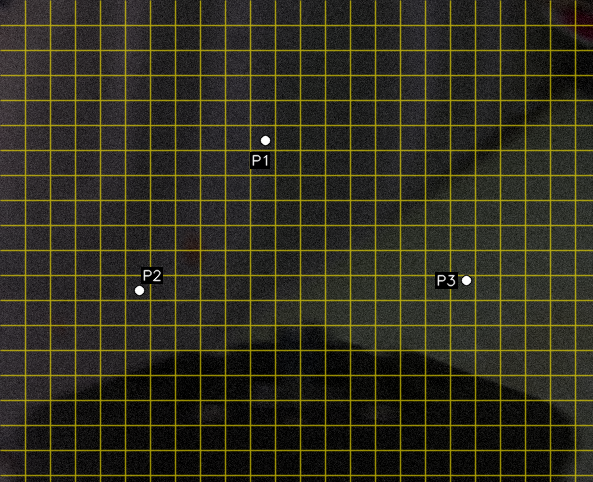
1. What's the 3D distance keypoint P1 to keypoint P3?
About 10.5 inches.
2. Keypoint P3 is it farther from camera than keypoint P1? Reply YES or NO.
NO.
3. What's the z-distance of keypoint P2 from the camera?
It's about 17.1 inches away.
